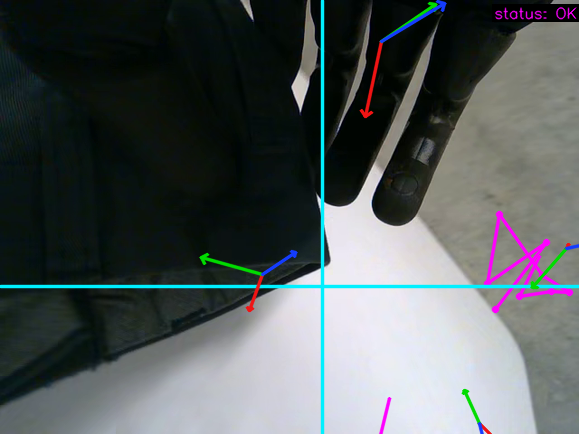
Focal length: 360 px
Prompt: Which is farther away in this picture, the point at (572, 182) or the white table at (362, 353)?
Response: The point at (572, 182)

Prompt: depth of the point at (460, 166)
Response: 55.8 cm

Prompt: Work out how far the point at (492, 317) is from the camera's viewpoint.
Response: 57.3 cm

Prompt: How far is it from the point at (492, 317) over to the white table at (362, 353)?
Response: 40.5 cm

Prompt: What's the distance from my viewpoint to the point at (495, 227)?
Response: 56.0 cm

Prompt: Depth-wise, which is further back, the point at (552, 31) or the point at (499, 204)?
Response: The point at (499, 204)

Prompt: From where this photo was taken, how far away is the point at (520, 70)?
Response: 48.9 cm

